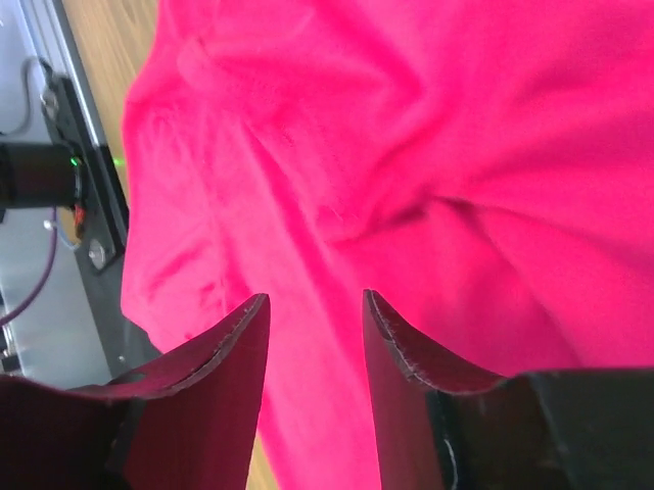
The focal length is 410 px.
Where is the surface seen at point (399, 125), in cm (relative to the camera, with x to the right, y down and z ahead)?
(3.0, -5.2, 17.1)

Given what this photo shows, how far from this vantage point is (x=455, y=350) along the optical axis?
0.171 m

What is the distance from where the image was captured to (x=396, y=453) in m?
0.073

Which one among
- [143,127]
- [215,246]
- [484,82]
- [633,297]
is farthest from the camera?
[143,127]

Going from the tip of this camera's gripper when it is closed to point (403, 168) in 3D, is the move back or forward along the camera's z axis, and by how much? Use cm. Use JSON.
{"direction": "forward", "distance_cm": 2.4}

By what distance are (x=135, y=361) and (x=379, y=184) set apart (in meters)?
0.318

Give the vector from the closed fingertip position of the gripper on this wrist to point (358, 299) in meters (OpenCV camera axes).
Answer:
(0.020, 0.006, 0.052)

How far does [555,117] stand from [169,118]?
244mm

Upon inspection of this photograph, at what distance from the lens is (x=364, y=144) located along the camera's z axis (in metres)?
0.184

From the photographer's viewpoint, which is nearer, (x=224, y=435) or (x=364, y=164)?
(x=224, y=435)

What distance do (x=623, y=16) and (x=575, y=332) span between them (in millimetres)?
99

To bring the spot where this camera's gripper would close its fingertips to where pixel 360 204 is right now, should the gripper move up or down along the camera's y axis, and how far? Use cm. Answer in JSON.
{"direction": "up", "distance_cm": 3.9}

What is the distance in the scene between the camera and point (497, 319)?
157mm

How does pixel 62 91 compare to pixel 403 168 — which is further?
pixel 62 91

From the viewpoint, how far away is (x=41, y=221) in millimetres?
490

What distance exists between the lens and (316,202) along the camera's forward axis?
0.208m

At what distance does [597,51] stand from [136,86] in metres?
0.277

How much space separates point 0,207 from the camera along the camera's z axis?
33.8cm

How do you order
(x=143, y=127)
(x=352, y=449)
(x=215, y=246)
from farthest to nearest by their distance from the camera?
(x=143, y=127), (x=215, y=246), (x=352, y=449)

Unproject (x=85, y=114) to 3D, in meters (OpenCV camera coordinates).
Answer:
(-0.230, -0.126, 0.377)

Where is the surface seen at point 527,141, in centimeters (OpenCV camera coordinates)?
(6.9, -3.7, 14.0)

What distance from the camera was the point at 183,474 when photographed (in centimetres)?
6.6

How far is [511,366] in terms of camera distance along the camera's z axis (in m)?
0.156

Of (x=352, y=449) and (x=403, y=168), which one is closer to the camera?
(x=403, y=168)

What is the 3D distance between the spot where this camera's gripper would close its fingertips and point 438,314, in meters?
0.058

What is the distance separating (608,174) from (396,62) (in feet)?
0.297

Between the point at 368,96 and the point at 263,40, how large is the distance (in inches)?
2.89
